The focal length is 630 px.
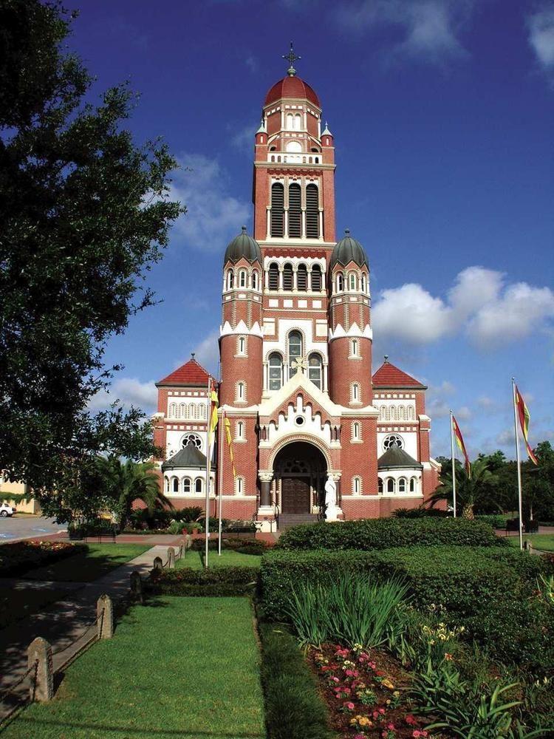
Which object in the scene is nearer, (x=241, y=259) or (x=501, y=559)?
(x=501, y=559)

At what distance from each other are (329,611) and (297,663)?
1709 millimetres

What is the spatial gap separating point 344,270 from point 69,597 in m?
34.5

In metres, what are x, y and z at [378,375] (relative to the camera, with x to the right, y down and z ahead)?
(8.63, 0.47, 53.88)

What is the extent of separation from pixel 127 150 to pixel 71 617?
35.0ft

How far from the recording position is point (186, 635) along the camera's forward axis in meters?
13.0

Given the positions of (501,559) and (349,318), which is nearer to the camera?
(501,559)

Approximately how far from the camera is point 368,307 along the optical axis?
47625 mm

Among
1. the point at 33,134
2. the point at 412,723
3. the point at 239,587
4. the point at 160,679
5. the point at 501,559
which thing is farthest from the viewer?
the point at 239,587

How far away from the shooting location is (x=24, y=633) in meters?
12.9

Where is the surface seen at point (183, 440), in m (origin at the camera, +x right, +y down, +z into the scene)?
(-7.24, 5.47, 49.12)

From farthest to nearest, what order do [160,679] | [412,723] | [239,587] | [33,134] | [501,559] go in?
[239,587] → [501,559] → [33,134] → [160,679] → [412,723]

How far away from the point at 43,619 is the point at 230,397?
30220mm

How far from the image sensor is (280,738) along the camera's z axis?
7395mm

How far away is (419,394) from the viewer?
5194 cm

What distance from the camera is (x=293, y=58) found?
59312 mm

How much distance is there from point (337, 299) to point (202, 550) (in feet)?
83.5

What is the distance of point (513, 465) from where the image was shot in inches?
2940

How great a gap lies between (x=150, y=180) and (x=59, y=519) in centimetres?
745

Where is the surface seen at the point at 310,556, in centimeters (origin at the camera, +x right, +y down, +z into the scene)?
(80, 444, 1502)

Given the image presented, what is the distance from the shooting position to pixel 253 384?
45.2 m

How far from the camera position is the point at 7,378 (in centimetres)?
1080

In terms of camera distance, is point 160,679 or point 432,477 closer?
point 160,679
